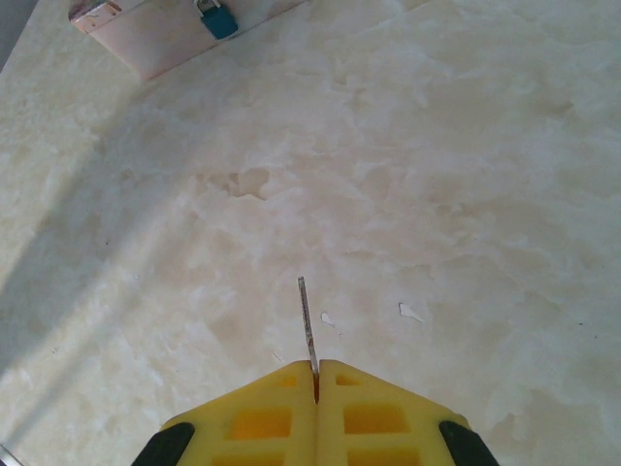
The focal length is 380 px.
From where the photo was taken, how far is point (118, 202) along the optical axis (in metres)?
0.367

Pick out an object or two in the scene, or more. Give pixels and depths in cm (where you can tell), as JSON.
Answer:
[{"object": "pink printed box", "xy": [155, 39], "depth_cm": 36.0}, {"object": "key", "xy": [308, 325]}, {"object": "padlock", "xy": [218, 19], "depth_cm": 33.9}]

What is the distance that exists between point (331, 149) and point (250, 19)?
17.0cm

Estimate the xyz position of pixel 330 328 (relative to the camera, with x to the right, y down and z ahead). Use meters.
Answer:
(0.013, 0.059, 0.246)

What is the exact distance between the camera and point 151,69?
39.5cm

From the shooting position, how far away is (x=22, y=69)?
537 millimetres

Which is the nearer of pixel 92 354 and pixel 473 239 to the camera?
pixel 473 239

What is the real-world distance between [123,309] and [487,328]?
0.922 ft

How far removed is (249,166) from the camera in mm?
314

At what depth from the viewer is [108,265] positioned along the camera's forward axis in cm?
34.7

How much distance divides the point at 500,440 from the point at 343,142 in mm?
210

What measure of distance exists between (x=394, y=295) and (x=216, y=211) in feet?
0.529

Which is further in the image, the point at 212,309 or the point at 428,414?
the point at 212,309

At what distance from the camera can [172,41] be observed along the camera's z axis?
365 millimetres

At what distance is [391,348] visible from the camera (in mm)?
228

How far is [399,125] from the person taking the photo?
0.885 ft

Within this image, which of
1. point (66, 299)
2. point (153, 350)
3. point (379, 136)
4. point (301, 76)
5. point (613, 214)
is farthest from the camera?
point (66, 299)

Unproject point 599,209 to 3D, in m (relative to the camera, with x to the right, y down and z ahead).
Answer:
(0.157, -0.015, 0.206)
